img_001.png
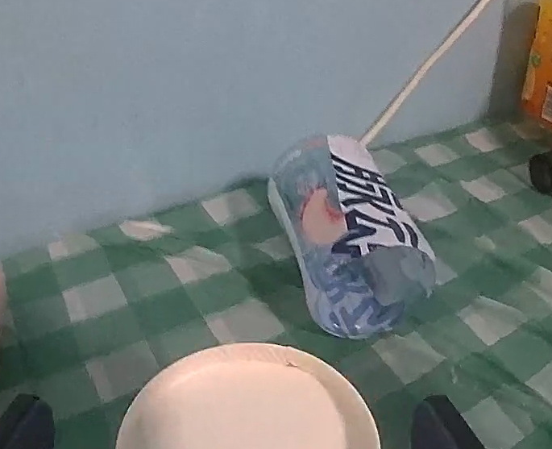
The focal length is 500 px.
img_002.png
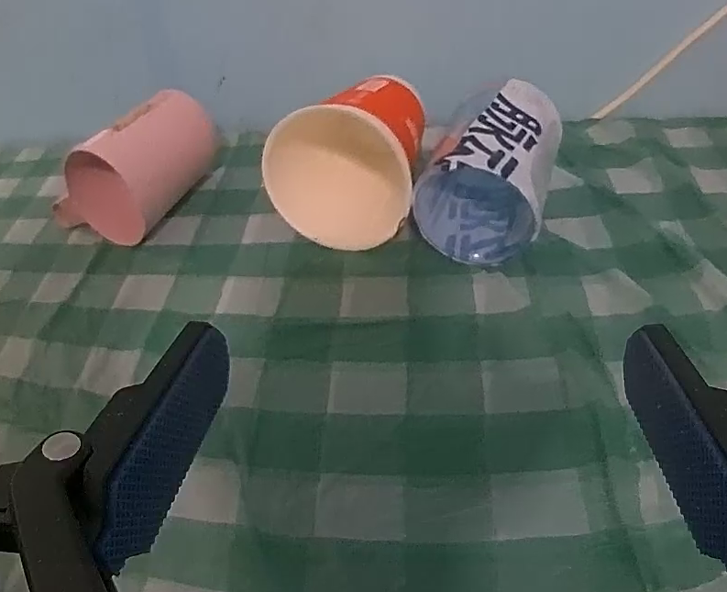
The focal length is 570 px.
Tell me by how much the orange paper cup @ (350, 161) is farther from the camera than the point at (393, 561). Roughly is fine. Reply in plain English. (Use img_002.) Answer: Around 0.11 m, I think.
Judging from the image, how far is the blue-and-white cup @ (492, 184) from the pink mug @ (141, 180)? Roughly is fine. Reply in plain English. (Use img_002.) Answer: I get 0.21 m.
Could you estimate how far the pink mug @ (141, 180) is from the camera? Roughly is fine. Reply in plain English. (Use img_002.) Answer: It's roughly 0.32 m from the lens.
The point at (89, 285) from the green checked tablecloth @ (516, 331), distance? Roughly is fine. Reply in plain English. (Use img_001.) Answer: Roughly 0.26 m in a straight line.
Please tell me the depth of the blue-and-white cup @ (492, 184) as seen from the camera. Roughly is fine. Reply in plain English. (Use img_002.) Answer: Estimated at 0.26 m.
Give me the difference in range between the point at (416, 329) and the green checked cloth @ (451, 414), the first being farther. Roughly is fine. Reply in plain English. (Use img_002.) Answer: The point at (416, 329) sits 0.04 m further back.
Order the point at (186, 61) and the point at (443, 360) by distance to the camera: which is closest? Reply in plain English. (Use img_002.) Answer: The point at (443, 360) is closer to the camera.
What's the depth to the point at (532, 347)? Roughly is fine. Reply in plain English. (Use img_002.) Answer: About 0.27 m.
